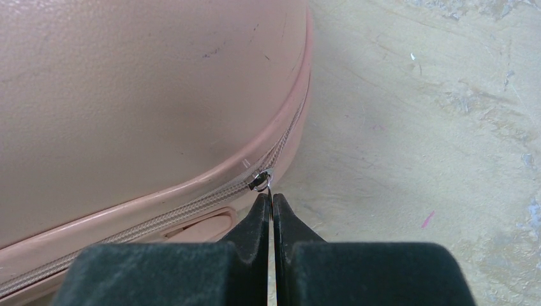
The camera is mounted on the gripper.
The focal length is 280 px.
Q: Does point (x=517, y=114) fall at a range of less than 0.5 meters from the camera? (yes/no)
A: Yes.
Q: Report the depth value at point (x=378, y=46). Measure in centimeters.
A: It's 28.4 centimeters away.
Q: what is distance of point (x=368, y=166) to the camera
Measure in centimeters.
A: Depth: 24.6 centimeters.
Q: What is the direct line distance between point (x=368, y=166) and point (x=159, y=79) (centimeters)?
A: About 19.4 centimeters, straight-line.
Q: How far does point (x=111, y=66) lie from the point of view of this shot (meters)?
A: Depth: 0.096 meters.
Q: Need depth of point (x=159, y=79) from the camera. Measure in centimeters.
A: 10.4 centimeters from the camera.
